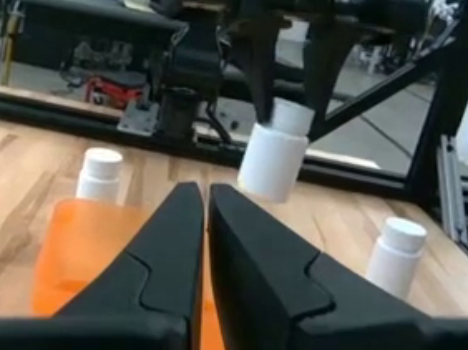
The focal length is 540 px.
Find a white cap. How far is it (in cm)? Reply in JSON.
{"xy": [397, 239], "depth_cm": 48.6}
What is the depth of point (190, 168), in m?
0.795
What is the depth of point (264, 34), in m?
0.384
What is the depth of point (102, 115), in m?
0.879
